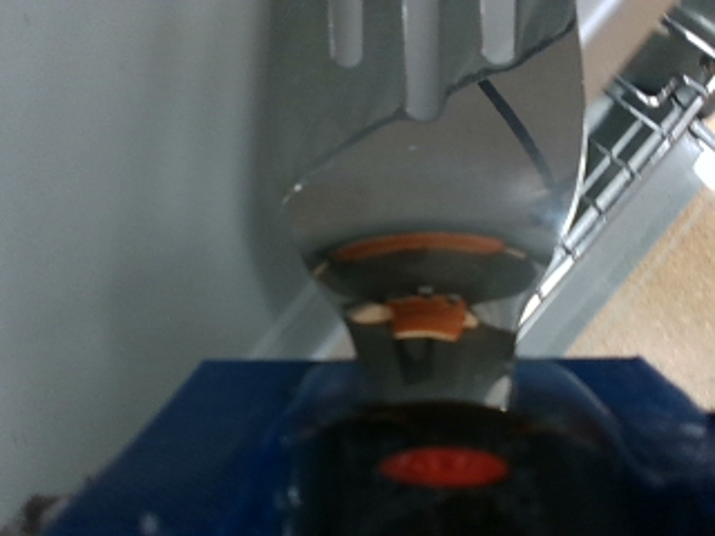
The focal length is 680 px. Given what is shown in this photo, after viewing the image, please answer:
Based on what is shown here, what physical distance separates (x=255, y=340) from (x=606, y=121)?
0.608ft

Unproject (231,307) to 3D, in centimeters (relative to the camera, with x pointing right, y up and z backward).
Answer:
(-2.7, -0.8, -13.3)

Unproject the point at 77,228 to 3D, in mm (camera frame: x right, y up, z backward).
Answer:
(-59, 8, -138)

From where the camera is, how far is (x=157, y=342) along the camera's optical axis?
0.133m

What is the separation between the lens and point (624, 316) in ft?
1.194

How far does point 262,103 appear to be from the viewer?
0.138 metres

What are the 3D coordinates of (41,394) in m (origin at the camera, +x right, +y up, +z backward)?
(-0.064, -0.025, -0.134)

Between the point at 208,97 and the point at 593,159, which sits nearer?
the point at 208,97

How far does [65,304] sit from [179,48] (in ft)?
0.187

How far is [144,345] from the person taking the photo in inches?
5.25

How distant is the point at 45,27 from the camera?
0.146 metres

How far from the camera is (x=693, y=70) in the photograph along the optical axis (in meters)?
0.251

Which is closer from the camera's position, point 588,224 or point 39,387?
point 39,387

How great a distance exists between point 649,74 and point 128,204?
203 millimetres

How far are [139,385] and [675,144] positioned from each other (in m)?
0.257

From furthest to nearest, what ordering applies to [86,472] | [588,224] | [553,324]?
[553,324], [588,224], [86,472]

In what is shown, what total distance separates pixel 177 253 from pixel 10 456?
5.0 centimetres

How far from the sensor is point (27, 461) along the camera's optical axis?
0.132 meters

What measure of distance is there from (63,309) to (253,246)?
4.0 centimetres

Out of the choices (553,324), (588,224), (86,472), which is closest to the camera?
(86,472)

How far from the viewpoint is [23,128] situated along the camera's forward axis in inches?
5.62

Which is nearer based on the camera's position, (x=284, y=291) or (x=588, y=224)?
(x=284, y=291)

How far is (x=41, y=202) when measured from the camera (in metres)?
0.140
